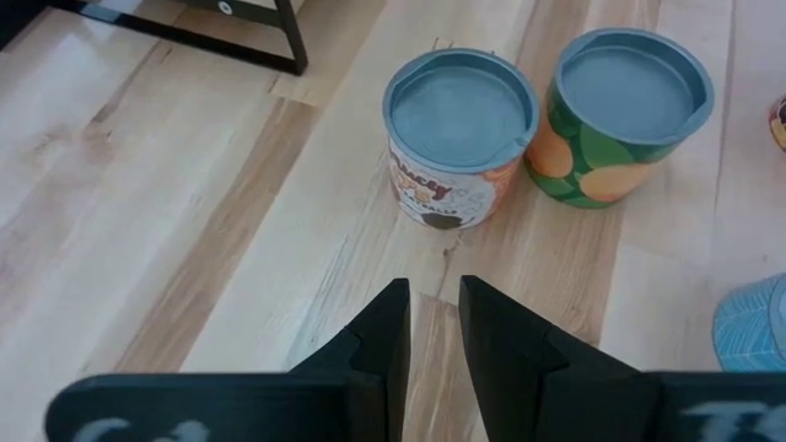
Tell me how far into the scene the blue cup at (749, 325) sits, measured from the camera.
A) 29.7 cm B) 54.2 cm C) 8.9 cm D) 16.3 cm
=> D)
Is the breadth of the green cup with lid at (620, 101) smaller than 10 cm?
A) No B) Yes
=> B)
